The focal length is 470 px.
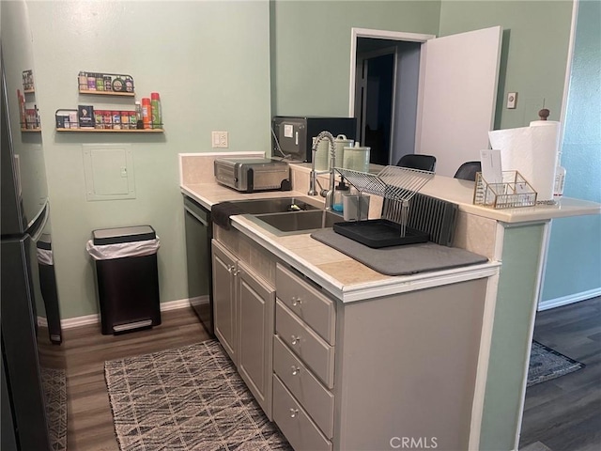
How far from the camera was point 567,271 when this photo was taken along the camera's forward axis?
3.54m

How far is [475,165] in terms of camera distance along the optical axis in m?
2.91

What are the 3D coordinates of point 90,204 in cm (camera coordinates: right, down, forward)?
(-133, -13, 296)

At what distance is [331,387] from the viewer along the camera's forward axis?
1.49m

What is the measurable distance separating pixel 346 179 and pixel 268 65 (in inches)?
58.7

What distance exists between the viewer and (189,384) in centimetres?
240

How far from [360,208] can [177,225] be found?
1665 millimetres

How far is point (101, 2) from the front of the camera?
274cm

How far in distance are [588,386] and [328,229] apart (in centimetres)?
169

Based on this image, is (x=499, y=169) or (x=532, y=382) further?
(x=532, y=382)

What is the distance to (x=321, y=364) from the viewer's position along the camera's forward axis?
1.51 m

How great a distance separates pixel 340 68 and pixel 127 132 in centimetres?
175

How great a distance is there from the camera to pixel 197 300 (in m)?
3.13

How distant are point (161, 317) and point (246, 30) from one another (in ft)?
6.64

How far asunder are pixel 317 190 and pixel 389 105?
323 cm

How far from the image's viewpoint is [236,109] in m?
3.23

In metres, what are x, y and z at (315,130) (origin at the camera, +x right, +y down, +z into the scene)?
(0.10, -0.63, 3.09)

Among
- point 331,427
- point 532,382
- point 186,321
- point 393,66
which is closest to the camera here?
point 331,427

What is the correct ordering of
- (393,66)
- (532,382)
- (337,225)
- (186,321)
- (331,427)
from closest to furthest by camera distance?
(331,427) < (337,225) < (532,382) < (186,321) < (393,66)

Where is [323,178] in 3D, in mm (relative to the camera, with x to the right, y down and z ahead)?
(125, -252, 2541)

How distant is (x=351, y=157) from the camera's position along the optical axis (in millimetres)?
2273

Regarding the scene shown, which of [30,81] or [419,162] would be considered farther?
[419,162]

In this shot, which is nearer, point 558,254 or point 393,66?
point 558,254
